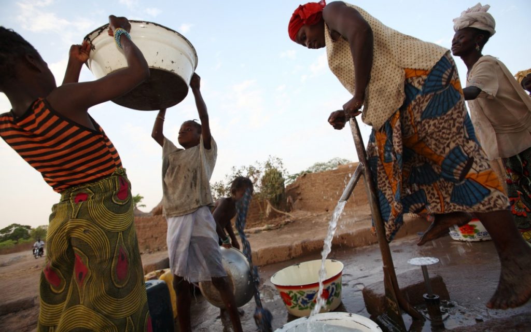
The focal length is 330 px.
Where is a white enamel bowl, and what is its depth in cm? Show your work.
Pixel: (158, 58)
Edges: (85, 38), (190, 78)
Size in the image = √((190 - 85)² + (78 - 38)²) = 112 px
Physical size ≈ 53.3 cm
Depth = focal length × physical size / size in the image = 330 × 53.3 / 112 = 157.0 cm
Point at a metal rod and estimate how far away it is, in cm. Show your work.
Pixel: (381, 234)
Edges: (351, 118), (404, 328)
Size in the image = √((404 - 351)² + (328 - 118)²) = 217 px
Physical size ≈ 102.0 cm
Depth = focal length × physical size / size in the image = 330 × 102.0 / 217 = 155.1 cm
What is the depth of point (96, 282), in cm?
106.5
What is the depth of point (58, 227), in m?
1.070
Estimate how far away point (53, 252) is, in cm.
106.2
